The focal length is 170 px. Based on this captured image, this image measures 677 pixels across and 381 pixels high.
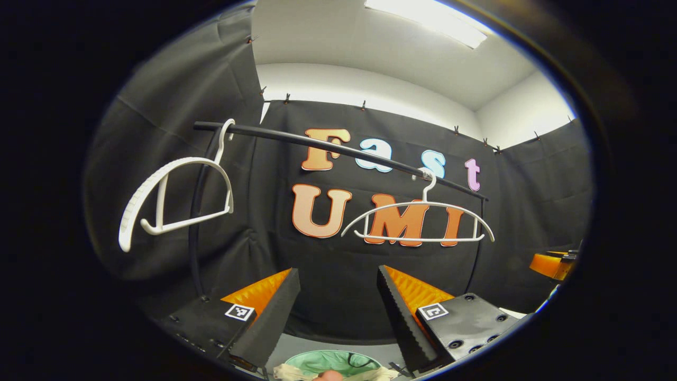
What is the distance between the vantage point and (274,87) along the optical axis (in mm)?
1298

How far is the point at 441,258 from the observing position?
776mm

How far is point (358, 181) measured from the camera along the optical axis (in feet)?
2.942

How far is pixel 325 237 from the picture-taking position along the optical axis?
2.800 feet

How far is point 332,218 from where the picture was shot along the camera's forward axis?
33.84 inches

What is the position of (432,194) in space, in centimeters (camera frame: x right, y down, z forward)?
(54.1, 1.2, 87.0)

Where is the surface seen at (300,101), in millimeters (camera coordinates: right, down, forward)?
(-276, -745, 1033)

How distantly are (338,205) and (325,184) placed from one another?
14.7 centimetres

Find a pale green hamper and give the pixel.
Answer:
[330,364]

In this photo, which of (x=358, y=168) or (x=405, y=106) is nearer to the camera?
(x=358, y=168)

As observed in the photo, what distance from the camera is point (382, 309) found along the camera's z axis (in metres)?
0.791

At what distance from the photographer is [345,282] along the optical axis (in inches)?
32.49

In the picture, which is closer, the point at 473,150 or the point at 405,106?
the point at 473,150

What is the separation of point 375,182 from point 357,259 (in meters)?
0.481

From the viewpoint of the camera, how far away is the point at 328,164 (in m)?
0.910

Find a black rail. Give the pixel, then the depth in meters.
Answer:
[338,151], 0.285 meters

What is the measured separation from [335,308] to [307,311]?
7.76 inches

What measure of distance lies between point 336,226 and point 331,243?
0.107 meters
